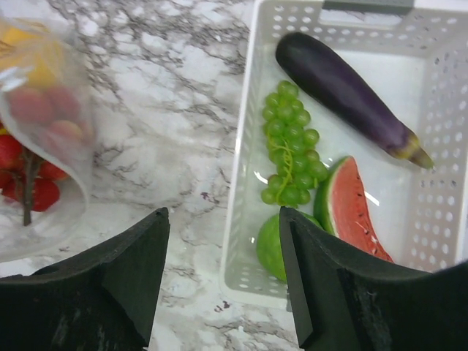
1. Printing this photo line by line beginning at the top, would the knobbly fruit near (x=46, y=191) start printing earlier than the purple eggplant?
no
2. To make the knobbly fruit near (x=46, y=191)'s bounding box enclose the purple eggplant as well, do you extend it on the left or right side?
right
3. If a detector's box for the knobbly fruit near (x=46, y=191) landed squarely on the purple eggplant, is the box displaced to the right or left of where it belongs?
right
